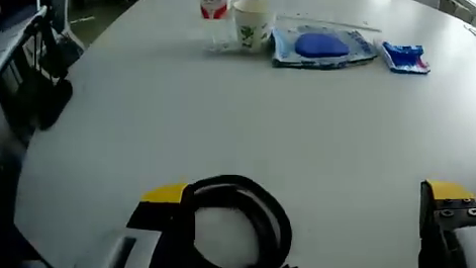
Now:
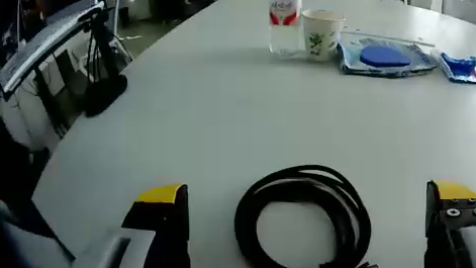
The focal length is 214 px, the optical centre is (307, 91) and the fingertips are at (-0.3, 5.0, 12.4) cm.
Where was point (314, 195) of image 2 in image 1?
[237, 201]
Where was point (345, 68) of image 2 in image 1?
[276, 61]
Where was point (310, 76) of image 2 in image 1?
[243, 70]
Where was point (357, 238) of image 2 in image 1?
[279, 241]
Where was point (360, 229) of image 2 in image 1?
[281, 233]
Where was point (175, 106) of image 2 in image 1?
[117, 110]
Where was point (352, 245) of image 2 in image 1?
[274, 248]
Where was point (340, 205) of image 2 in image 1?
[261, 211]
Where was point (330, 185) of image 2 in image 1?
[253, 190]
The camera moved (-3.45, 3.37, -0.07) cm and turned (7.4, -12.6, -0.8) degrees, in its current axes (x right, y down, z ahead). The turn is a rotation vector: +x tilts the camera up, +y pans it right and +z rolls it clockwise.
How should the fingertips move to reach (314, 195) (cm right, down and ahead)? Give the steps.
Same point in image 1: (237, 201)
Lens distortion: too large to triangulate
Depth ≈ 16.7 cm
Right of the camera ≈ 0.6 cm
Down from the camera ≈ 8.8 cm
Offset = (right, down, depth) − fingertips = (0.6, 8.8, 16.7) − (-0.3, 5.0, 12.4) = (0.9, 3.8, 4.3) cm
Would the fingertips close on that exact spot? no
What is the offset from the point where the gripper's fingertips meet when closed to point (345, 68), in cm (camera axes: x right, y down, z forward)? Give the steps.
Same point in image 1: (276, 61)
Lens distortion: small
With the camera's turn undone = (276, 61) rotated by (-7.4, 12.6, 0.8) degrees = (324, 89)
Shift in x = 324 − 345 = -21 px
Pixels from centre = 324 − 307 = 17 px
Depth = (focal length × move right − pixels from centre × move ahead) ÷ shift = (214 × (-3.45) − 17 × (-0.07)) ÷ (-21) = (-738.3 − (-1.19)) ÷ (-21) = -737.11 ÷ (-21) = 35.1 cm
Right of the camera = (x − centre x) × depth ÷ focal length = (345 − 307) × 35.1 ÷ 214 = 6.2 cm
Down from the camera = (y − centre y) × depth ÷ focal length = (68 − 91) × 35.1 ÷ 214 = -3.8 cm
Offset = (right, down, depth) − fingertips = (6.2, -3.8, 35.1) − (-0.3, 5.0, 12.4) = (6.5, -8.8, 22.7) cm
Would the fingertips close on that exact spot? no
